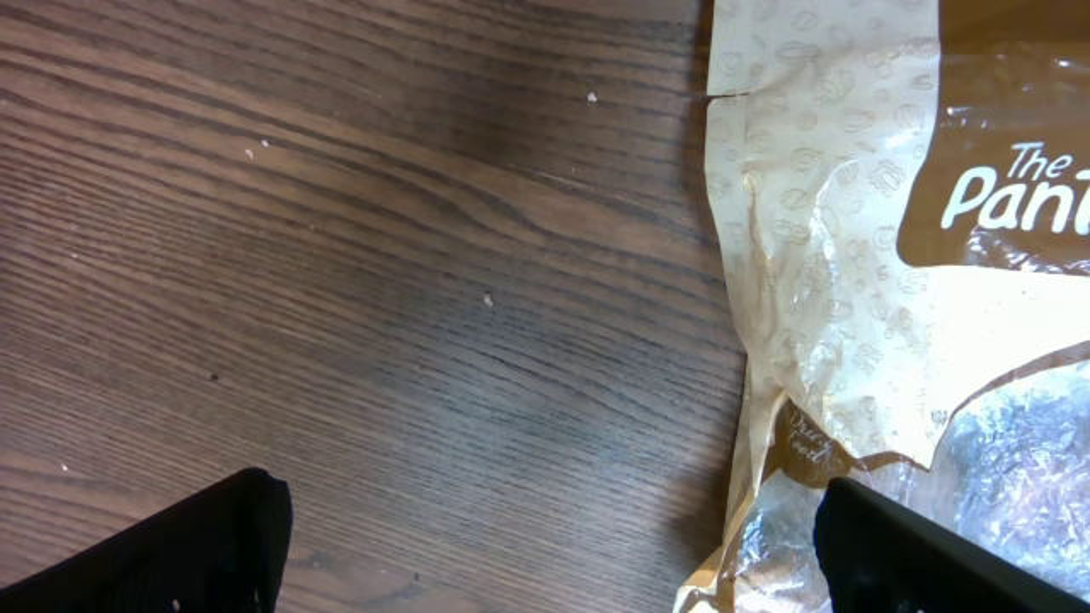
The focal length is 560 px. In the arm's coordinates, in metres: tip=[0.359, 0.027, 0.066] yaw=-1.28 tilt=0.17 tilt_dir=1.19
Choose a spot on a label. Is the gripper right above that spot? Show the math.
Label: at (997, 213)
Where the gripper would land: (578, 337)
Error right in the image ≈ 0.088 m
Error up in the image ≈ 0.045 m
Image right, in the arm's axes = (cos(yaw), sin(yaw)) = (cos(-1.28), sin(-1.28)) = (0.287, -0.958)
Image up, in the arm's axes = (-sin(yaw), cos(yaw)) = (0.958, 0.287)
Move = error right · image right + error up · image up = 0.088 · (0.287, -0.958) + 0.045 · (0.958, 0.287) = (0.068, -0.071) m
Target = tip + move = (0.359, 0.027) + (0.068, -0.071) = (0.427, -0.044) m
Distance to move = √(0.068² + (-0.071)²) = 0.098 m
Lined up (within 0.02 m)? 0.098 ≥ 0.02, so no
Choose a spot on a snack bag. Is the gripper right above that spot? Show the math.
Snack bag: at (898, 118)
Where the gripper would land: (578, 337)
Error right in the image ≈ 0.064 m
Error up in the image ≈ 0.063 m
Image right, in the arm's axes = (cos(yaw), sin(yaw)) = (cos(-1.28), sin(-1.28)) = (0.287, -0.958)
Image up, in the arm's axes = (-sin(yaw), cos(yaw)) = (0.958, 0.287)
Move = error right · image right + error up · image up = 0.064 · (0.287, -0.958) + 0.063 · (0.958, 0.287) = (0.079, -0.043) m
Target = tip + move = (0.359, 0.027) + (0.079, -0.043) = (0.438, -0.016) m
Distance to move = √(0.079² + (-0.043)²) = 0.090 m
Lined up (within 0.02 m)? 0.090 ≥ 0.02, so no
